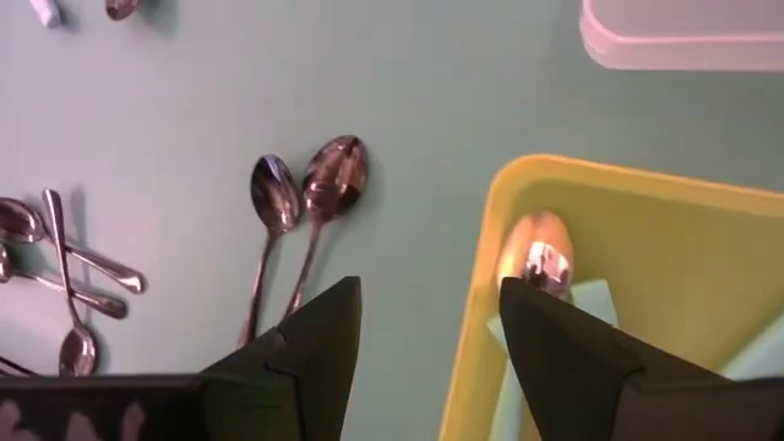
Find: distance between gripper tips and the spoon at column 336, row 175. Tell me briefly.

My estimate: 14.9 cm.

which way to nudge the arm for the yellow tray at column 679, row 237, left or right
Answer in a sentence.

Pretty sure it's right.

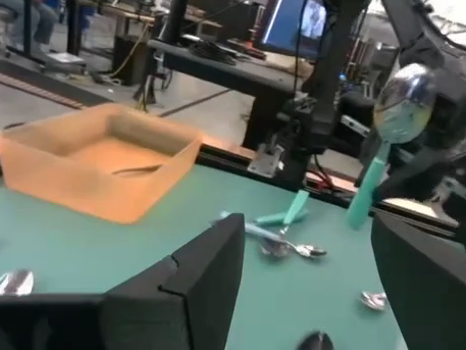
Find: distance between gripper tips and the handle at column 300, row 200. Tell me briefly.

My estimate: 42.6 cm.

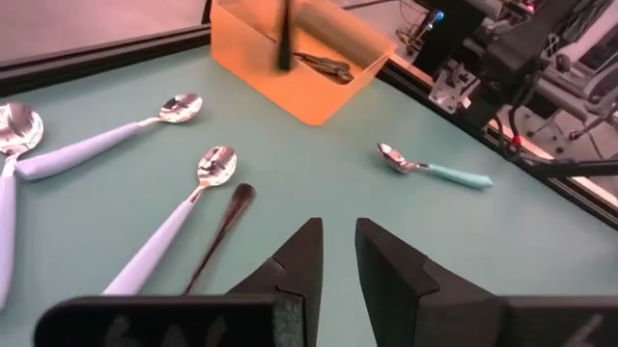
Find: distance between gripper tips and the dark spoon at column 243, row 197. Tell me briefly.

My estimate: 17.0 cm.

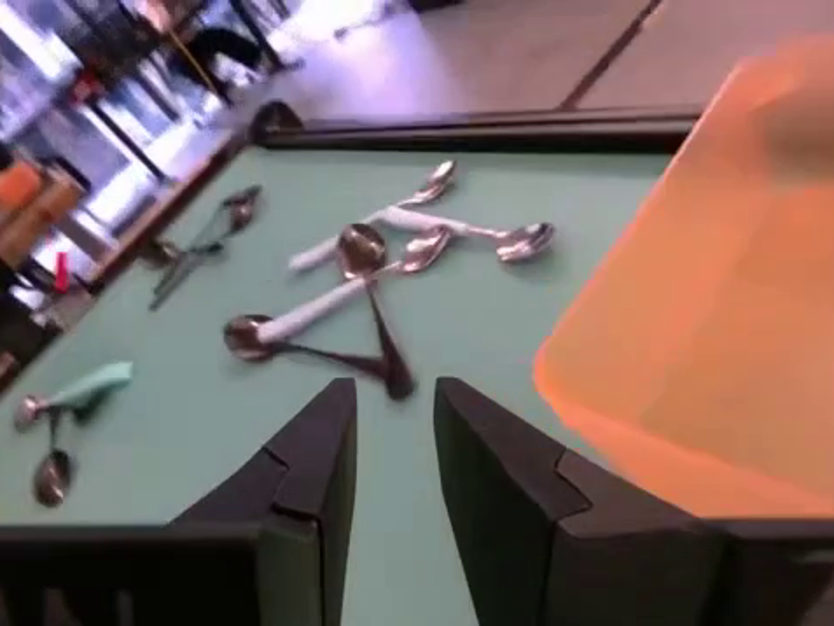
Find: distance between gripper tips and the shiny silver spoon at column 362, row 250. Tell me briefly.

My estimate: 29.3 cm.

